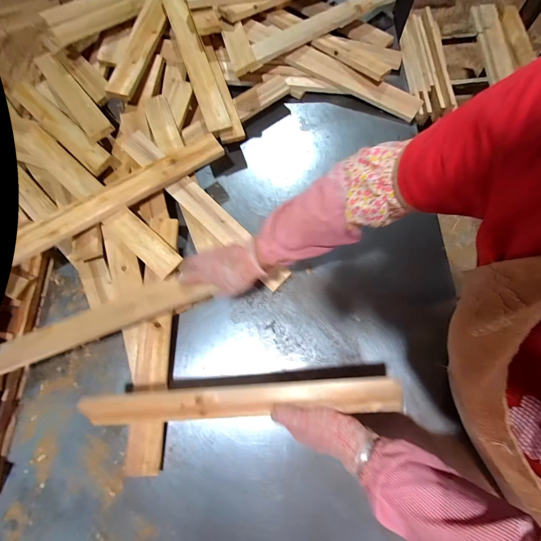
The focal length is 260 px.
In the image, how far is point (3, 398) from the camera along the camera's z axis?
52.7cm

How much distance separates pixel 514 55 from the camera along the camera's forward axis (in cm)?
96.7

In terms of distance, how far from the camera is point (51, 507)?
0.468 meters

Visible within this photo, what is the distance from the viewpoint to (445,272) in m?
0.540

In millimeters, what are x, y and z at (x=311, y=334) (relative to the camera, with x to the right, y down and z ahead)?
(86, 133, 546)

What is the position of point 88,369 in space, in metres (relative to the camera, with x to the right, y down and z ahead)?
(-0.385, 0.210, 0.551)

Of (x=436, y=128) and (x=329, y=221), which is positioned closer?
(x=436, y=128)

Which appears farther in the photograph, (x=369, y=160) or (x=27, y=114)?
(x=27, y=114)

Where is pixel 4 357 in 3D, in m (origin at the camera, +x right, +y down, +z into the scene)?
(-0.495, 0.161, 0.484)

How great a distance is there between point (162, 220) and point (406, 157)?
19.38 inches

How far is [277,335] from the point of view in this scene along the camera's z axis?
553 mm

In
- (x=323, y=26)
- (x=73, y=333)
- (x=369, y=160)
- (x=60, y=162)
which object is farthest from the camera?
(x=323, y=26)

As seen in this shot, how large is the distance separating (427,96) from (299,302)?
886 millimetres

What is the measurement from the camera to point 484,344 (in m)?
0.213

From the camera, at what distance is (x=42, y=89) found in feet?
2.409

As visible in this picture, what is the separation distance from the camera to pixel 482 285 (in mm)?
232

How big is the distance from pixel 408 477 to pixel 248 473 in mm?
294

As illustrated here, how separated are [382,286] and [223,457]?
0.463 meters

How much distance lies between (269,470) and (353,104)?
2.870 feet

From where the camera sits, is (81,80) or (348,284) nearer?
(348,284)

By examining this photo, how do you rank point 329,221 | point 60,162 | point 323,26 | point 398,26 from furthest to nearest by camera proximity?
point 398,26 > point 323,26 > point 60,162 > point 329,221

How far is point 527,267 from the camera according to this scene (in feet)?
0.616

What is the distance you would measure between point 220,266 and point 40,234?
381mm
